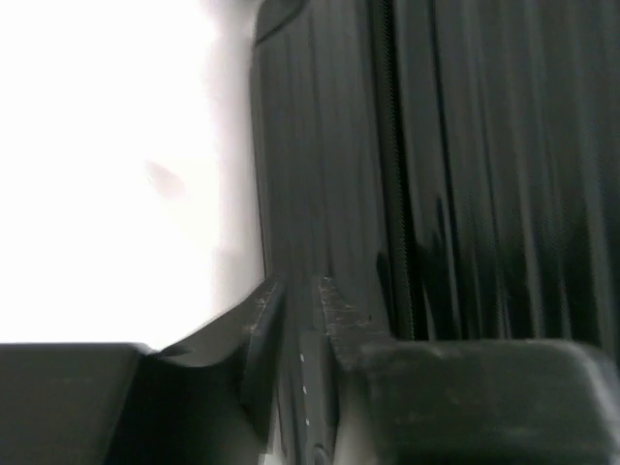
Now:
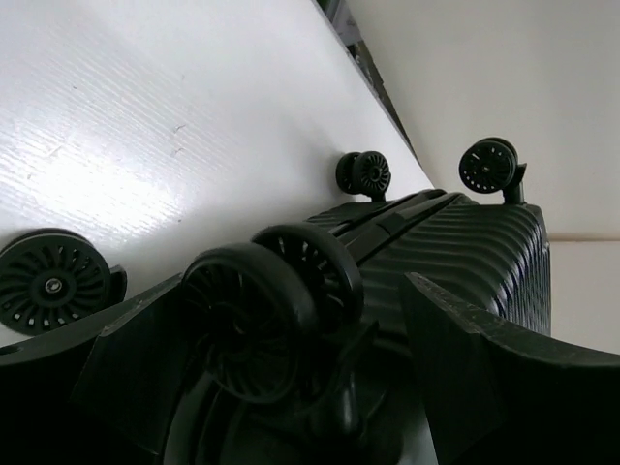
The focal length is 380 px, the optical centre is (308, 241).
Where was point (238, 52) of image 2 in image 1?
out of view
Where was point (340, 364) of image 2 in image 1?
moved
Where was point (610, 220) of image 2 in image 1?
out of view
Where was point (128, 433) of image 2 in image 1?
on the gripper
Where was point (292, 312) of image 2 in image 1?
moved
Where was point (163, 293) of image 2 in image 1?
on the gripper
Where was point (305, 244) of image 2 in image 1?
moved
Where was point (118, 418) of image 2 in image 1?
on the gripper
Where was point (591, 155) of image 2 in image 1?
out of view
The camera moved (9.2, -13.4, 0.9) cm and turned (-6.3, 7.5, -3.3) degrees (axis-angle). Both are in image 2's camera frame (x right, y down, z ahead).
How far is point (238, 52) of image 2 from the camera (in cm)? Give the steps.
Same point in image 1: out of view, so can't triangulate
Depth by eye ≈ 31.5 cm
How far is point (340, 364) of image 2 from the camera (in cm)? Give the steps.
Same point in image 1: it moved, so can't triangulate
Depth by eye ≈ 11.3 cm
